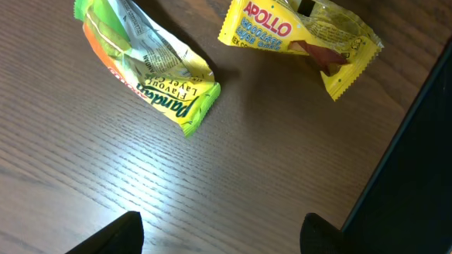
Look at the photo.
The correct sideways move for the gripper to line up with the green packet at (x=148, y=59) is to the left.
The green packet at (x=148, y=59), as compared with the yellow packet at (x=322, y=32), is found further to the left in the image.
